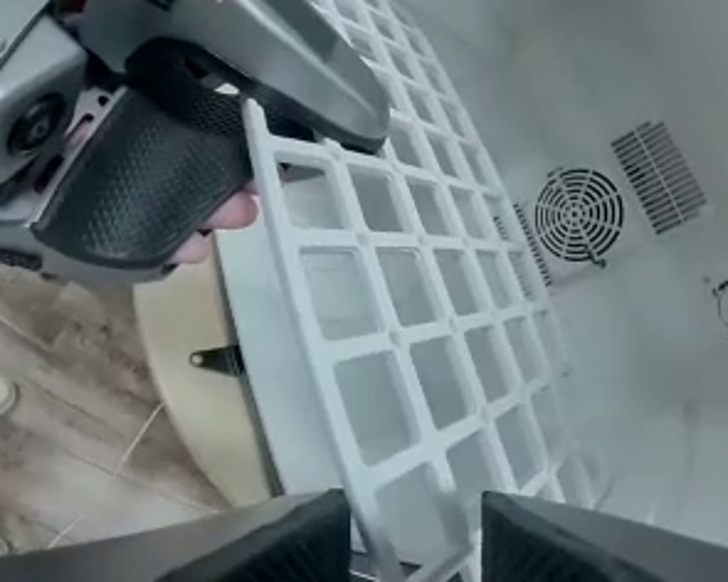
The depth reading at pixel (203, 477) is 939mm.
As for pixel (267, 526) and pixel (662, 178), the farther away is pixel (662, 178).
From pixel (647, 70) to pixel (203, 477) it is 1198mm.
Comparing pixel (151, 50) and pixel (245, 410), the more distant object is pixel (245, 410).
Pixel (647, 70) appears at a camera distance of 224mm.
